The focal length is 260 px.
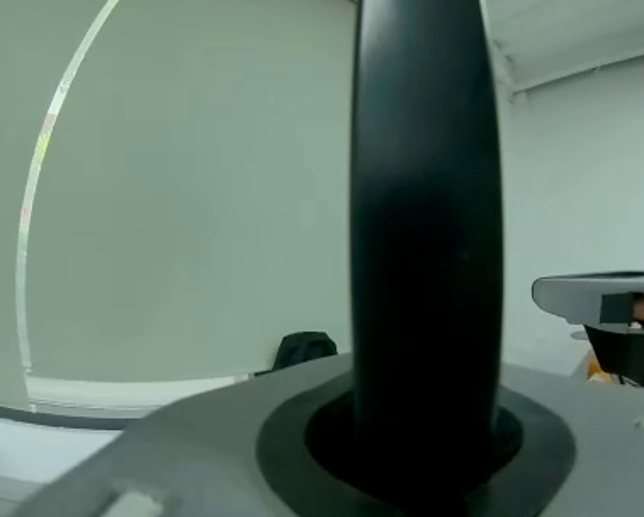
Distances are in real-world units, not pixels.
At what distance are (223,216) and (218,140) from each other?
0.271 metres

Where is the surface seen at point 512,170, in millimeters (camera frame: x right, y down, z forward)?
(1510, -699, 1608)

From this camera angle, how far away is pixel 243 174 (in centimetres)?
92.6

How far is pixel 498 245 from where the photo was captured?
0.046m

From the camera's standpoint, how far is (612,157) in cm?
102.1

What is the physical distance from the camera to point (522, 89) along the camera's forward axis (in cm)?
153.5

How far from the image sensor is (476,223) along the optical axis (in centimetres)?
4.7

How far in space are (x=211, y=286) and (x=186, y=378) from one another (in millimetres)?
329

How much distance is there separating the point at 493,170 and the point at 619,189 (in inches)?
91.90

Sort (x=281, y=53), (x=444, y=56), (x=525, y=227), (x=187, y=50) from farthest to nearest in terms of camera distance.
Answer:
(x=525, y=227), (x=281, y=53), (x=187, y=50), (x=444, y=56)

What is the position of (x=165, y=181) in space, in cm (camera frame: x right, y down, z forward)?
(-52.4, -23.4, 81.1)

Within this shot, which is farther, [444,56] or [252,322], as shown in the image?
[252,322]

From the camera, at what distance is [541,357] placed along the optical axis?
1.538 meters

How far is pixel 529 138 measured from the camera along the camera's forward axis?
1.585m

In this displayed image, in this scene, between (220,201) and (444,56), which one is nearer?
(444,56)

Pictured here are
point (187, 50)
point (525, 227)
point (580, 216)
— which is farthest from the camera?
point (525, 227)

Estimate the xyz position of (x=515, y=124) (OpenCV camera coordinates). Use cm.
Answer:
(168.3, -120.1, 166.1)

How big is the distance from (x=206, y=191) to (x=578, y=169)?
2.443 m

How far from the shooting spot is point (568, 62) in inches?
42.56

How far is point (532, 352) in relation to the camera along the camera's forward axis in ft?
5.309

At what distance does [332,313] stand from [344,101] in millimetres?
983

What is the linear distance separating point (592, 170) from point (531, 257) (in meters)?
0.893
